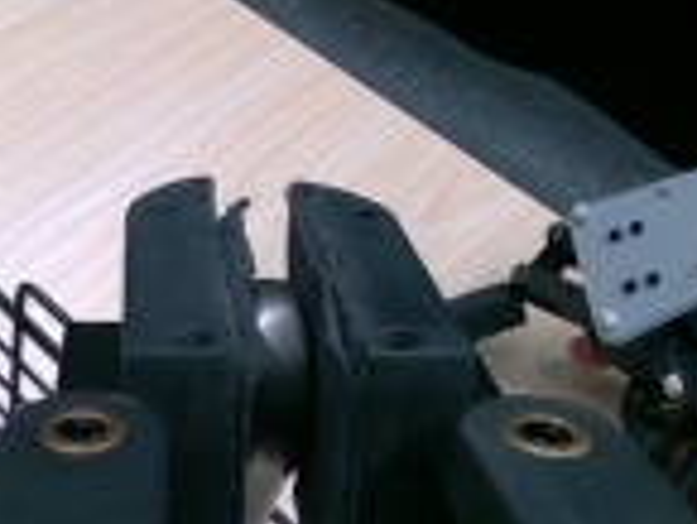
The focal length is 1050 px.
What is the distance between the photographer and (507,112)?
1.42m

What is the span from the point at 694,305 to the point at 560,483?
270mm

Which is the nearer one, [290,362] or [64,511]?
[64,511]

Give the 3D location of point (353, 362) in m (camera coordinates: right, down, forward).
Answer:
(0.000, 0.008, 0.082)

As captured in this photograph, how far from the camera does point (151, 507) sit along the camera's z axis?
6.3 centimetres

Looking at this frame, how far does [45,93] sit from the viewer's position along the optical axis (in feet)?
1.61

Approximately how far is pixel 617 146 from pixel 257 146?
3.318 ft

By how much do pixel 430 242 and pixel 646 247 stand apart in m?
0.17

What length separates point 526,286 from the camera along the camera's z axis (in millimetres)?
431

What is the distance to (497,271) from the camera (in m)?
0.49

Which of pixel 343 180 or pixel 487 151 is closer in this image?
pixel 343 180

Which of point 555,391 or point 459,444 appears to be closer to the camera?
point 459,444

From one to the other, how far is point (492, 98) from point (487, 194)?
93.2 centimetres

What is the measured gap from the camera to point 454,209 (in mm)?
514

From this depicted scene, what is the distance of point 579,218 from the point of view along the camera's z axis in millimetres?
353

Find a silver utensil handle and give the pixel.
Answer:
[271,338]

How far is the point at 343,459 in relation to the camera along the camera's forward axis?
0.08m

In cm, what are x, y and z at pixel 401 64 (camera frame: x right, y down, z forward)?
(6.6, -26.7, 143.0)
